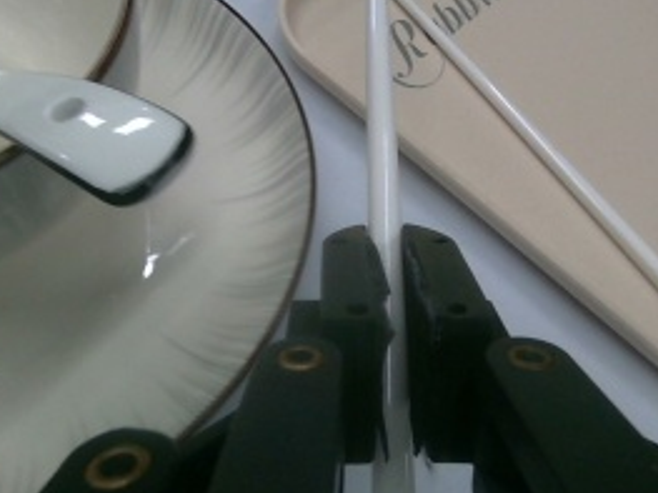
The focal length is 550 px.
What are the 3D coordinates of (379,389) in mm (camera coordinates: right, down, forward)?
(7, 21, 81)

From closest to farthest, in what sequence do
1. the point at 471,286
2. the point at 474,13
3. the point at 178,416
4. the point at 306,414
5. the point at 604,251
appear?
the point at 306,414
the point at 471,286
the point at 178,416
the point at 604,251
the point at 474,13

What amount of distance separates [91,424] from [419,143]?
141 mm

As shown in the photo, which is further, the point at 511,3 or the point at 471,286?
the point at 511,3

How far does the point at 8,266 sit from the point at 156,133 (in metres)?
0.098

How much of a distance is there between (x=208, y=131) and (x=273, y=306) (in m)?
0.071

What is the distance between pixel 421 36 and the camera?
0.227 meters

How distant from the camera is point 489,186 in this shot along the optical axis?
0.201 meters

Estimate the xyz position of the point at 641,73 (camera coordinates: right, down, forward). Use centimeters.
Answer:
(14.4, -7.9, 24.6)

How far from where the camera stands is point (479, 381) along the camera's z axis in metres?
0.076

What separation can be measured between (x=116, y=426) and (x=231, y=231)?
0.061 metres

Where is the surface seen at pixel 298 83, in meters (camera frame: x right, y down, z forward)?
(-0.011, -0.062, 0.205)

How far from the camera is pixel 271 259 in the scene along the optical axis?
0.151m

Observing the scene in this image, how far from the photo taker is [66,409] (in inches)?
5.42

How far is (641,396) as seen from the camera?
0.179 metres

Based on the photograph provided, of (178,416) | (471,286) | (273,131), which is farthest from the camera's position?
(273,131)

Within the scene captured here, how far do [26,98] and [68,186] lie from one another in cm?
2.5

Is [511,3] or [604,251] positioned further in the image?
[511,3]

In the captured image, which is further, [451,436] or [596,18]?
[596,18]

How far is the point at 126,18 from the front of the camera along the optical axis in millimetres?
110

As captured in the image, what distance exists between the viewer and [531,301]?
0.609 feet

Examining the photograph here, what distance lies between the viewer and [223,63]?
17.7 centimetres

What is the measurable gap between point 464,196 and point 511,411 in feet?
0.444
